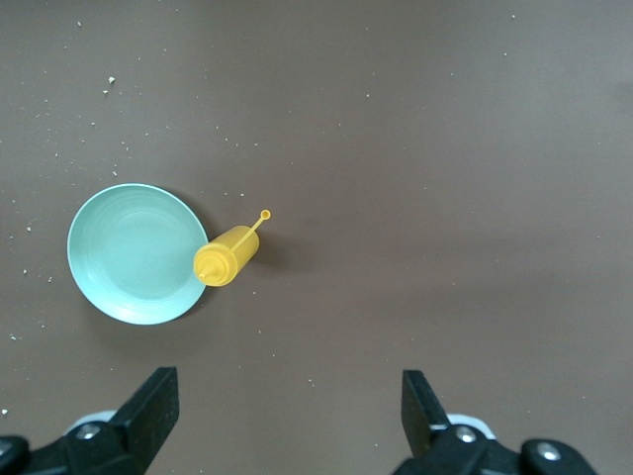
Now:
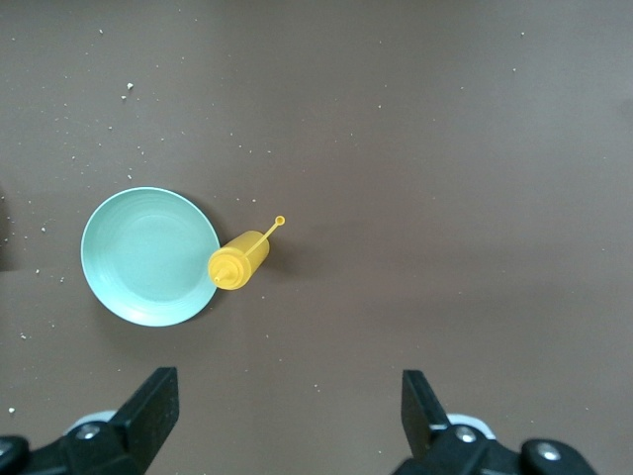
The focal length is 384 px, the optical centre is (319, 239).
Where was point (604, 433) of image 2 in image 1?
[602, 422]
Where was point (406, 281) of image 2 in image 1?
[398, 273]
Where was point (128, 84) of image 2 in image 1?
[109, 78]
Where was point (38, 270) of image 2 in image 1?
[25, 271]
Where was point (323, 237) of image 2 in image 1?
[314, 230]
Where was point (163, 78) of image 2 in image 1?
[145, 71]
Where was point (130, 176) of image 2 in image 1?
[115, 173]
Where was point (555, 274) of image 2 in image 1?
[550, 263]
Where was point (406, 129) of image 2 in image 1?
[395, 118]
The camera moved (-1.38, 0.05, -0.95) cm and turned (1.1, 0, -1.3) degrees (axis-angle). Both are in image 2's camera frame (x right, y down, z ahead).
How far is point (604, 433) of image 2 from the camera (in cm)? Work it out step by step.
Same point in image 1: (602, 422)
Lens distortion: small
With the camera's turn undone = (602, 422) rotated by (-1.1, 0, 1.3) degrees = (600, 438)
Shift in y = 438 - 433 = 5 px, too small to triangulate
Depth: about 59.1 cm
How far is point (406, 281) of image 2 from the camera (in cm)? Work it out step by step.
Same point in image 1: (398, 273)
Lens distortion: small
With the camera's turn undone = (398, 273) rotated by (-1.1, 0, 1.3) degrees = (397, 282)
Shift in x = 397 - 406 = -9 px, too small to triangulate
Depth: about 55.7 cm
